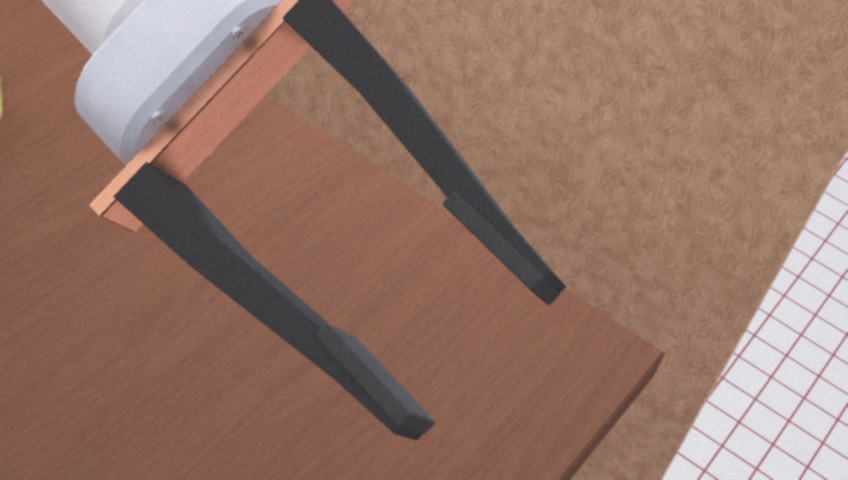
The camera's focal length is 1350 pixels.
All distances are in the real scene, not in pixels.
Can you measure point 83,109 to point 196,39? Reply in plain English. Answer: Somewhere around 4.4 cm.
Can you measure point 187,31 to point 161,124? Reply in plain English. Answer: Somewhere around 2.9 cm.
Can you measure point 553,315 to point 72,3? Reply in plain English. Answer: Somewhere around 52.5 cm.
